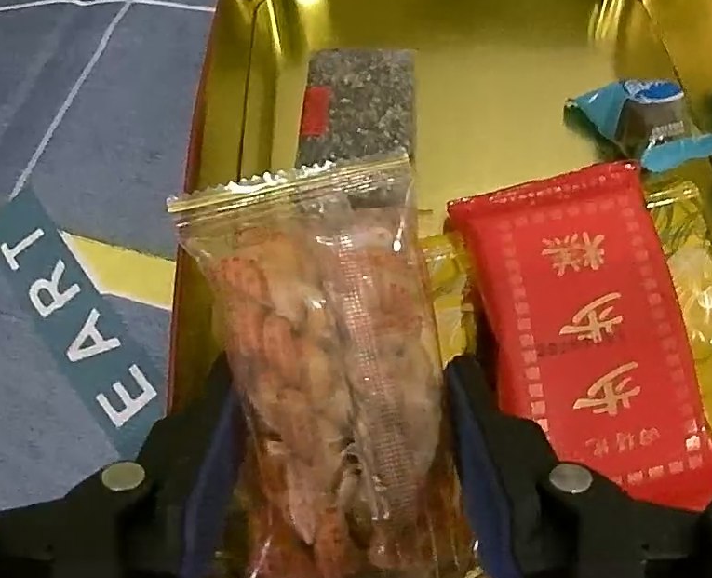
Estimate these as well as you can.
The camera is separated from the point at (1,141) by 208 mm.
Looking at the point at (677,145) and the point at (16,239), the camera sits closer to the point at (677,145).
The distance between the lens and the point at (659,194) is 168 mm.
